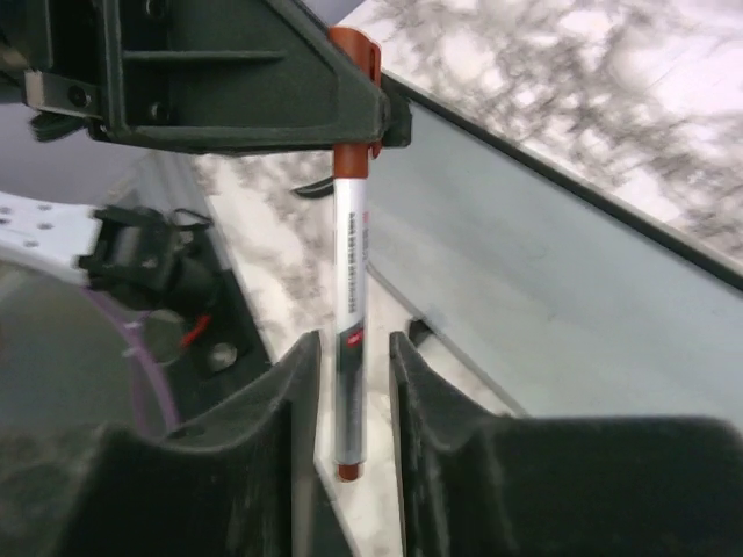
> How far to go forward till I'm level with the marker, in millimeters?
26
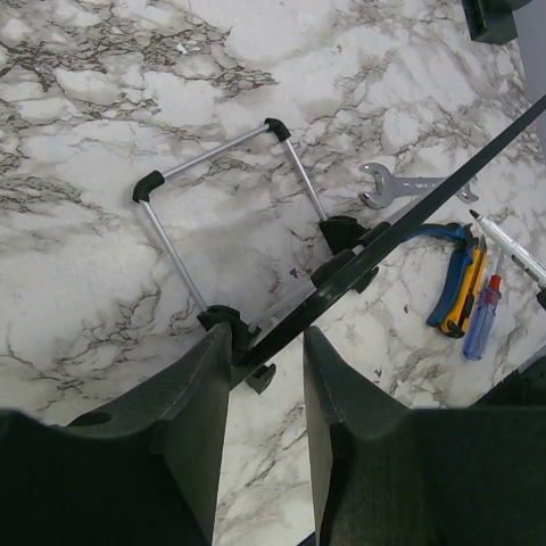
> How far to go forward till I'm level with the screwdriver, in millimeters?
206
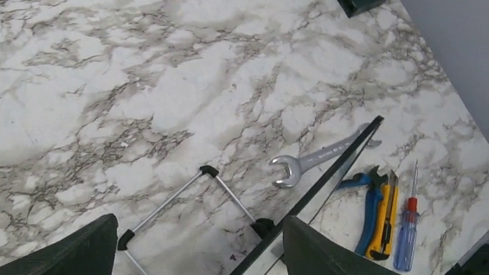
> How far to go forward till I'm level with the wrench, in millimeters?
247
